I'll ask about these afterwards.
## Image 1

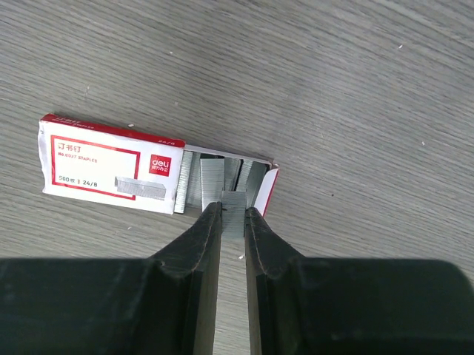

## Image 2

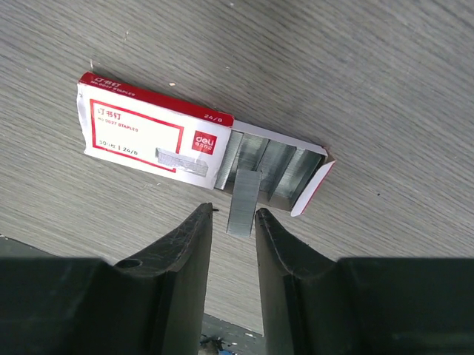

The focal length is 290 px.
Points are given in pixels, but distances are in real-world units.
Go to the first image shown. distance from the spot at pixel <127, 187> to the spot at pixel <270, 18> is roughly 11 cm
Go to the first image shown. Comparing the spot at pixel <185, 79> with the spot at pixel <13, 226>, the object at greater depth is the spot at pixel <13, 226>.
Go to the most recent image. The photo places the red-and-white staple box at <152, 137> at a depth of 13 cm.
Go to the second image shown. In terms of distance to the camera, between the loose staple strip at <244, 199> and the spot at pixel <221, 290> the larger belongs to the spot at pixel <221, 290>.
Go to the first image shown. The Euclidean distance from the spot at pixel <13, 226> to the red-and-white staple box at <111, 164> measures 8 cm.
